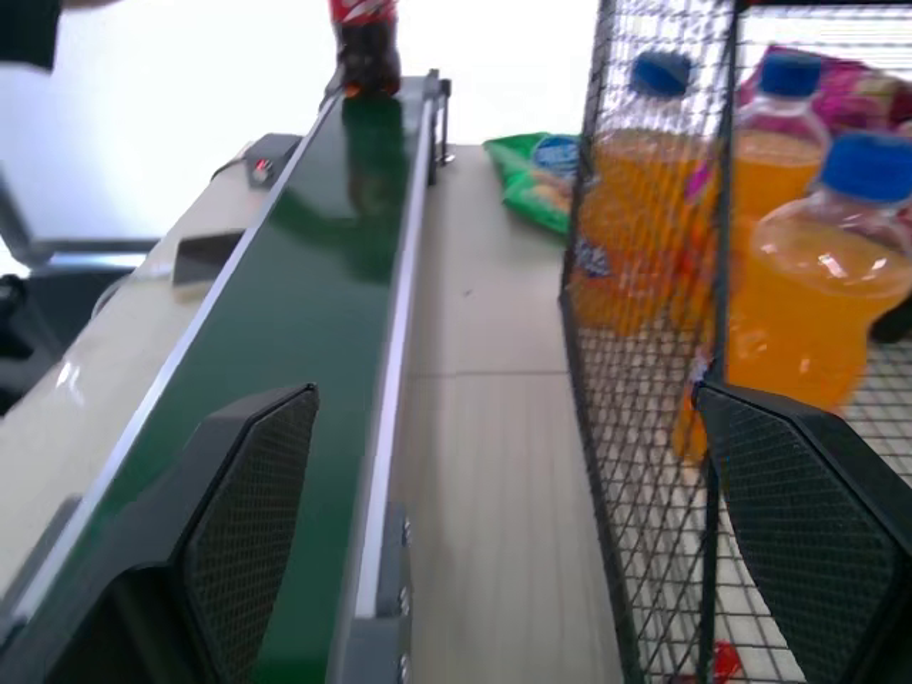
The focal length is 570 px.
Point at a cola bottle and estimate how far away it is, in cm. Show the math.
Location: (366, 50)
Endpoints: (338, 49), (395, 46)
Span in pixels = √((395 − 338)² + (49 − 46)²) = 57 px
Physical span ≈ 5.2 cm
Distance from the camera = focal length × physical span / span in pixels = 570 × 5.2 / 57 = 52.0 cm
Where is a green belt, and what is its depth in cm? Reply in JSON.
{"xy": [285, 328], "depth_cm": 25.6}
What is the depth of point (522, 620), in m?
0.226
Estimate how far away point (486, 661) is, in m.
0.214
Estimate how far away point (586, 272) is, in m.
0.333
